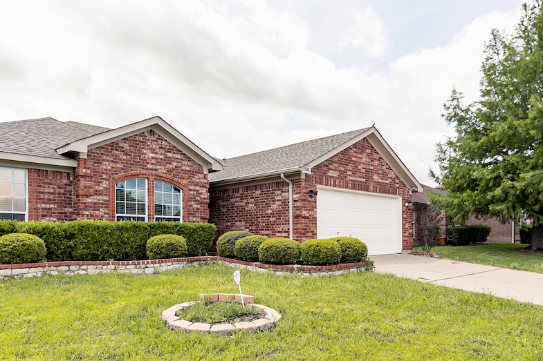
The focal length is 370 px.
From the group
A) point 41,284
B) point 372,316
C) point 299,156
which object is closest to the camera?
point 372,316

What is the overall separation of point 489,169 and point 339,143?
6656 mm

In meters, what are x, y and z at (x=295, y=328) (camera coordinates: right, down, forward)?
(0.31, 1.98, 4.82)

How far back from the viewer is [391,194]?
1540 centimetres

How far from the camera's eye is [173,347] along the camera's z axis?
4010 millimetres

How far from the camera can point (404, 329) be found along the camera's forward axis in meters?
4.94

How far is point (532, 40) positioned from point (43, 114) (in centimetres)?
1997

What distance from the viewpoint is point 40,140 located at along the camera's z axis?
10.8 m

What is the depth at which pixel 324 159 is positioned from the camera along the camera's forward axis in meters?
12.6

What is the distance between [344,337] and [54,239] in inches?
284

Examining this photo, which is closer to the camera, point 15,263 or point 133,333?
point 133,333

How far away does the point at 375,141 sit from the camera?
1494 cm

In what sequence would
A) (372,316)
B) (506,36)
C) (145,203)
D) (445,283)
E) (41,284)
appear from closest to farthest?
(372,316) < (41,284) < (445,283) < (145,203) < (506,36)

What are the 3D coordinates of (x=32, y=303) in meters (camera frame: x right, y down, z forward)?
(-3.93, 2.02, 5.67)

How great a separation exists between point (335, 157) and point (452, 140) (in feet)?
24.9

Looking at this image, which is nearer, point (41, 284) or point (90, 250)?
point (41, 284)

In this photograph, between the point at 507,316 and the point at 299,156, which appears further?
the point at 299,156

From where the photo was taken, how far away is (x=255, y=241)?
1000cm

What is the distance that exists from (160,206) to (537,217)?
15.1 meters

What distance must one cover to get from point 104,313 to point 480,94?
17339 millimetres

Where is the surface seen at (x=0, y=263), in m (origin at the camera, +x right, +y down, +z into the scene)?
(-5.79, 1.77, 7.37)

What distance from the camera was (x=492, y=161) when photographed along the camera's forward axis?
54.9ft

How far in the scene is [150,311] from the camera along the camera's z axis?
209 inches
